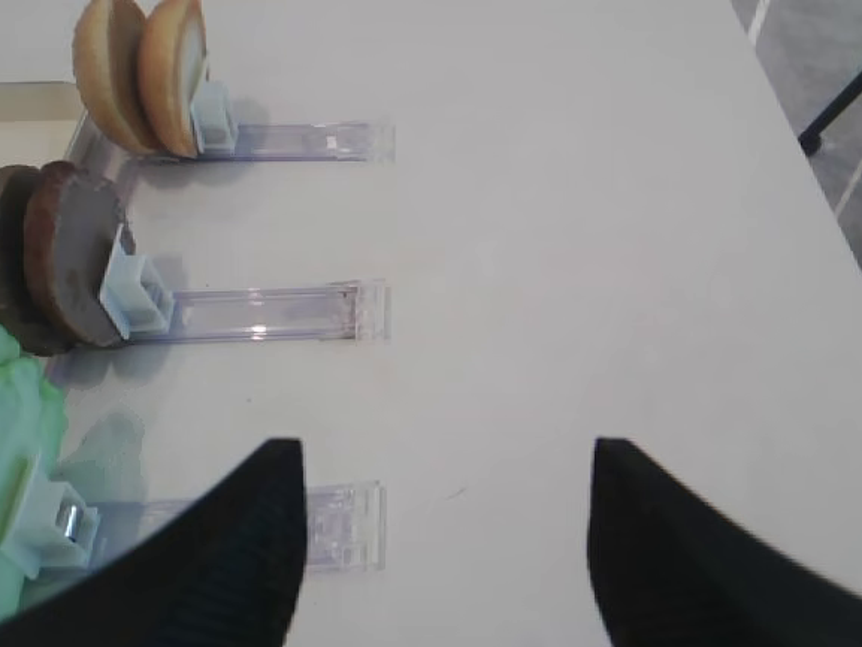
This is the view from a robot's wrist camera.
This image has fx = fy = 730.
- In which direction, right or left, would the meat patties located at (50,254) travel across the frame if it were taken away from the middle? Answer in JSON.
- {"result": "left"}
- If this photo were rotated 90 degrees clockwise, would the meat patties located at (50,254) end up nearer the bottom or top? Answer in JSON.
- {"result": "top"}
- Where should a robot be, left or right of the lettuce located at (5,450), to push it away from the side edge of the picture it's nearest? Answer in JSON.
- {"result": "left"}
